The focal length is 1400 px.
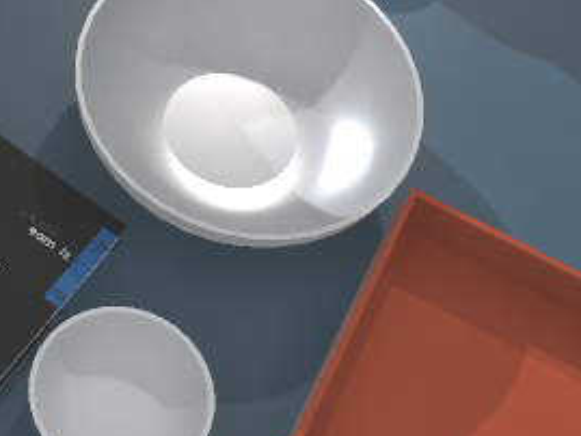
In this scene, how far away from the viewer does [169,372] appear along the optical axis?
2.456ft

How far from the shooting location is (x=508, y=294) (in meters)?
0.832

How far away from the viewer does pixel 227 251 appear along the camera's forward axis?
0.802 metres

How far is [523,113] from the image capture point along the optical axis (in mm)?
899

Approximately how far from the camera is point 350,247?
0.824m

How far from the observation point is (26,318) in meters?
0.734
